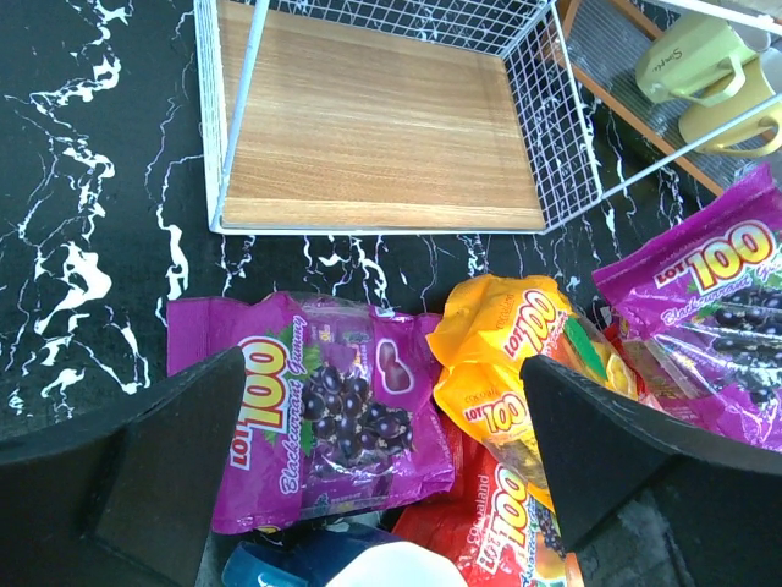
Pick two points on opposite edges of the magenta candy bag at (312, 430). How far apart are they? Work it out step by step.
Physical size: about 12.6 cm
Opposite edges: (298, 295), (321, 515)
Size in the image = sqrt((321 - 298)^2 + (515 - 295)^2) = 221 px
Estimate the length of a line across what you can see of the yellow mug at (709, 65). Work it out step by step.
Physical size: about 10.6 cm
Opposite edges: (649, 50), (745, 75)
Size in the image = sqrt((745 - 649)^2 + (75 - 50)^2) = 99 px
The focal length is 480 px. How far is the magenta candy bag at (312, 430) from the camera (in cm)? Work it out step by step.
Distance = focal length * physical size / size in the image = 480 * 12.6 / 221 = 27.4 cm
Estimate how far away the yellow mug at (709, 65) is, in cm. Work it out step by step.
Distance = focal length * physical size / size in the image = 480 * 10.6 / 99 = 51.4 cm
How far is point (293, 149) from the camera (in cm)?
36.0
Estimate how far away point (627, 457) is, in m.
0.087
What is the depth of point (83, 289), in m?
0.290
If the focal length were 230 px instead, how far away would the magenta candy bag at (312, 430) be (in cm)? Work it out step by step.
Distance = focal length * physical size / size in the image = 230 * 12.6 / 221 = 13.1 cm
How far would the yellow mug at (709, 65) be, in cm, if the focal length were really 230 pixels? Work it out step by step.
Distance = focal length * physical size / size in the image = 230 * 10.6 / 99 = 24.6 cm
